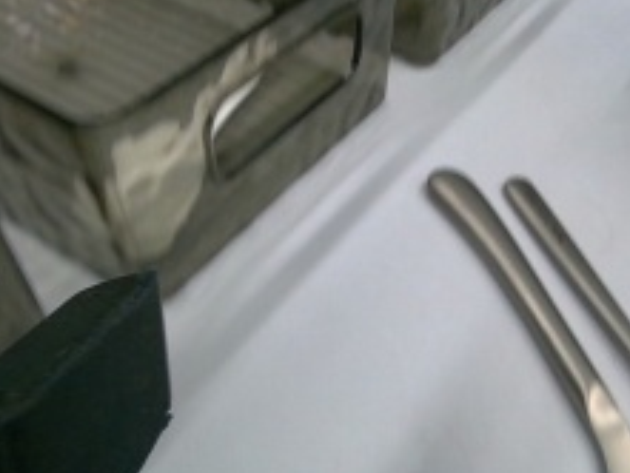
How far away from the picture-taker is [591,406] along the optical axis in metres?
0.185

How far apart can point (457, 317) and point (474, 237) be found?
0.036 metres

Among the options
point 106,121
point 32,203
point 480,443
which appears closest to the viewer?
point 106,121

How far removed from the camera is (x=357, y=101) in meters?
0.263

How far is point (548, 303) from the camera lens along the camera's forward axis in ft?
0.685

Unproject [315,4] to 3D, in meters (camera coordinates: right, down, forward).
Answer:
(0.001, -0.074, 0.202)

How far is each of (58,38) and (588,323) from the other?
27.7 centimetres

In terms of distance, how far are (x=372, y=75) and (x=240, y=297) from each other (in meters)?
0.114

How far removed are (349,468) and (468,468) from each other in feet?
0.115

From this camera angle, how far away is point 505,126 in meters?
0.277

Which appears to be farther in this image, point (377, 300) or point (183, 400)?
point (377, 300)

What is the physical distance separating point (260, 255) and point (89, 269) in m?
0.058

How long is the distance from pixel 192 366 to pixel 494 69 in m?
0.210

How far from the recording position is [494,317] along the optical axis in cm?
20.9

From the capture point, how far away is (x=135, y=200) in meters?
0.178

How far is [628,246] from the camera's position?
23.0 centimetres

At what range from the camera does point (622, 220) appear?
239 millimetres

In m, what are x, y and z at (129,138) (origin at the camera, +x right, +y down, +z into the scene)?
(-0.047, -0.025, 0.164)

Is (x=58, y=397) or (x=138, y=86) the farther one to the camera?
(x=138, y=86)

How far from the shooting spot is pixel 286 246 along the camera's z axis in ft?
0.752

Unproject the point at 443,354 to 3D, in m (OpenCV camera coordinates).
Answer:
(0.042, 0.039, 0.199)

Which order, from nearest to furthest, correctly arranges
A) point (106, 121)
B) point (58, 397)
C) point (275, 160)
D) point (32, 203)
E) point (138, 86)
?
1. point (58, 397)
2. point (106, 121)
3. point (32, 203)
4. point (275, 160)
5. point (138, 86)

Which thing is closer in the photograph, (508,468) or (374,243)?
(508,468)
